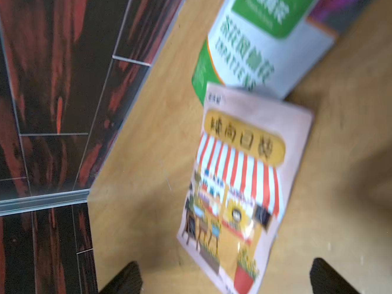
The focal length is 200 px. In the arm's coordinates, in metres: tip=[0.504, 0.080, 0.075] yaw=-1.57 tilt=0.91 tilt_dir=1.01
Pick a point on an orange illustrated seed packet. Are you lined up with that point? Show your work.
Orange illustrated seed packet: pixel (240, 190)
Where the gripper would land if lowered straight down: (289, 233)
Error right in the image ≈ -0.041 m
Error up in the image ≈ 0.024 m
Image right, in the arm's axes = (cos(yaw), sin(yaw)) = (cos(-1.57), sin(-1.57)) = (0.001, -1.000)
Image up, in the arm's axes = (-sin(yaw), cos(yaw)) = (1.000, 0.001)
Move = error right × image right + error up × image up = -0.041 × (0.001, -1.000) + 0.024 × (1.000, 0.001) = (0.024, 0.041) m
New position = tip + move = (0.504, 0.080) + (0.024, 0.041) = (0.528, 0.121) m
Distance to move = √(0.024² + 0.041²) = 0.048 m
Lined up (within 0.02 m)? 0.048 ≥ 0.02, so no
